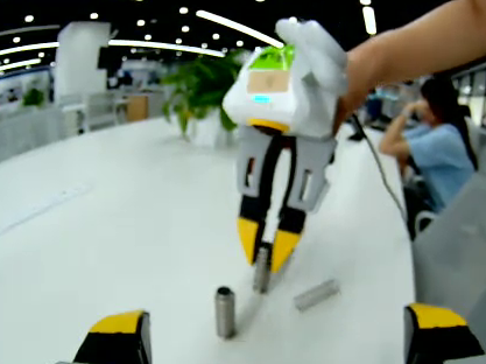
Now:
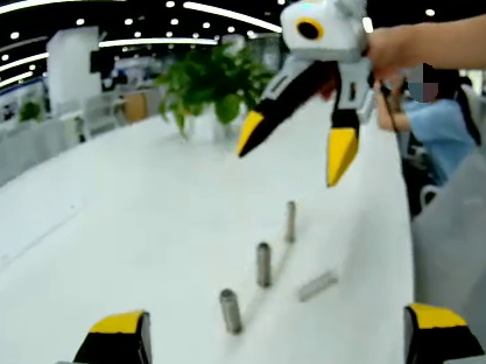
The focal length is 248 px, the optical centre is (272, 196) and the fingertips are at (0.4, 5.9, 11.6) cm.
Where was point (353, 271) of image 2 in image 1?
[353, 283]
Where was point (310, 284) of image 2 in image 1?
[309, 293]
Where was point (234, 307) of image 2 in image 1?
[231, 307]
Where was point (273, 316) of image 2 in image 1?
[270, 323]
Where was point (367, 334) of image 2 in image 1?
[368, 347]
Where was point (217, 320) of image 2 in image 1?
[212, 318]
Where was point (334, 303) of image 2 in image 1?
[333, 314]
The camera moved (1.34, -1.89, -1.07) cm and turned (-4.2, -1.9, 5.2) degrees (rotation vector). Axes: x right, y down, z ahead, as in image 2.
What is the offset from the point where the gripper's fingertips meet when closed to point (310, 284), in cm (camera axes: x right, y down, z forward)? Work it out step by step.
Match in image 1: (309, 293)
Lens distortion: small
With the camera's turn undone = (309, 293) rotated by (4.2, 1.9, -5.2) degrees = (324, 269)
Shift in y = 269 - 284 = -15 px
Pixels from centre = 269 - 196 = 73 px
Depth = (focal length × move down - pixels from centre × move ahead) / shift = (248 × (-1.89) - 73 × (-1.07)) / (-15) = (-468.72 - (-78.11)) / (-15) = -390.61 / (-15) = 26.0 cm
Right of the camera ≈ 4.2 cm
Down from the camera ≈ 9.7 cm
Offset = (right, down, depth) - fingertips = (4.2, 9.7, 26.0) - (0.4, 5.9, 11.6) = (3.8, 3.8, 14.4) cm
If I closed now, would that point be between the fingertips? no
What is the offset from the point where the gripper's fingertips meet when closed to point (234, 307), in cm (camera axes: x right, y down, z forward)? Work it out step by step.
Match in image 1: (231, 307)
Lens distortion: large, but it mostly cancels out here
With the camera's turn undone = (231, 307) rotated by (4.2, 1.9, -5.2) degrees = (250, 288)
Shift in y = 288 - 307 = -19 px
Pixels from centre = 288 - 196 = 92 px
Depth = (focal length × move down - pixels from centre × move ahead) / shift = (248 × (-1.89) - 92 × (-1.07)) / (-19) = (-468.72 - (-98.44)) / (-19) = -370.28 / (-19) = 19.5 cm
Right of the camera ≈ -3.3 cm
Down from the camera ≈ 9.4 cm
Offset = (right, down, depth) - fingertips = (-3.3, 9.4, 19.5) - (0.4, 5.9, 11.6) = (-3.7, 3.5, 7.9) cm
If I closed now, would that point be between the fingertips? no
